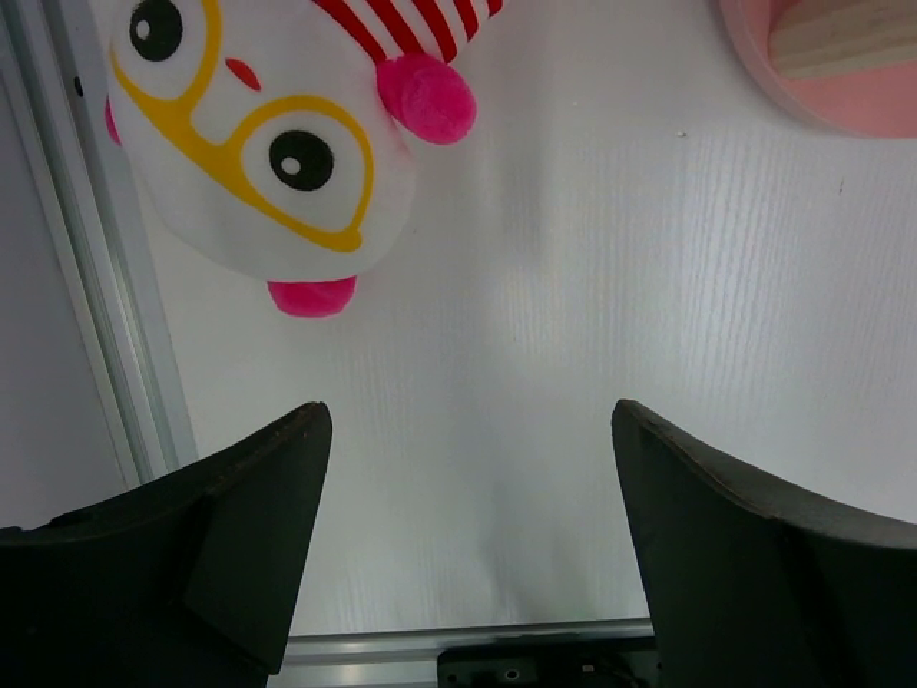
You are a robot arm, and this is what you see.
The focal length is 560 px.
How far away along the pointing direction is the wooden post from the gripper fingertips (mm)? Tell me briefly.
139 mm along the approach axis.

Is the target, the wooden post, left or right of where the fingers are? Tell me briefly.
Going by the photo, right.

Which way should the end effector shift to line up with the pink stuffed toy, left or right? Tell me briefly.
The pink stuffed toy? left.

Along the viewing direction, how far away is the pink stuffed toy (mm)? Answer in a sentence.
That's 184 mm.

